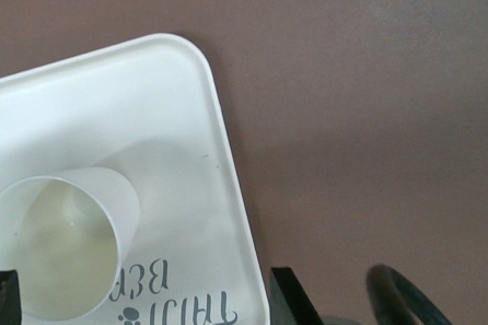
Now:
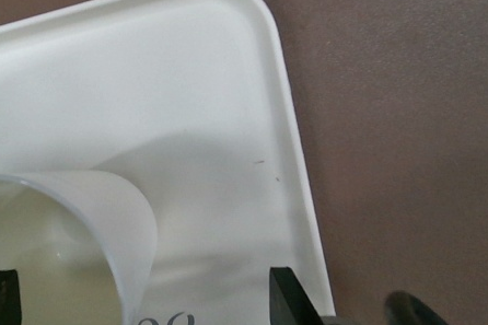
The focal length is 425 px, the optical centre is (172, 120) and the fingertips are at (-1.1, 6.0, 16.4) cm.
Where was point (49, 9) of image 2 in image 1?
[56, 59]
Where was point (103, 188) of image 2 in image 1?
[101, 178]
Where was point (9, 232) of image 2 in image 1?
[40, 210]
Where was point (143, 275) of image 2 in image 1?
[131, 236]
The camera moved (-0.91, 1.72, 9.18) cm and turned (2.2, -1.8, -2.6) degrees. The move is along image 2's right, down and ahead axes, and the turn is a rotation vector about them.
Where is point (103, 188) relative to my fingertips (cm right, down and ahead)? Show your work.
Same point in image 1: (101, 178)
Lens distortion: small
With the camera's turn undone = (101, 178) rotated by (-2.2, 1.8, 2.6) degrees = (111, 191)
Shift in x = 111 - 103 = 8 px, too small to triangulate
Depth ≈ 16.3 cm
Right of the camera = (x - centre x) · depth / focal length = (103 - 172) · 16.3 / 425 = -2.6 cm
Down from the camera = (y - centre y) · depth / focal length = (188 - 120) · 16.3 / 425 = 2.6 cm
From the fingertips = (right, down, depth) - fingertips = (-2.6, 2.6, 16.3) - (-1.1, 6.0, 16.4) = (-1.5, -3.4, -0.1) cm
Would closing now pinch that exact spot? no
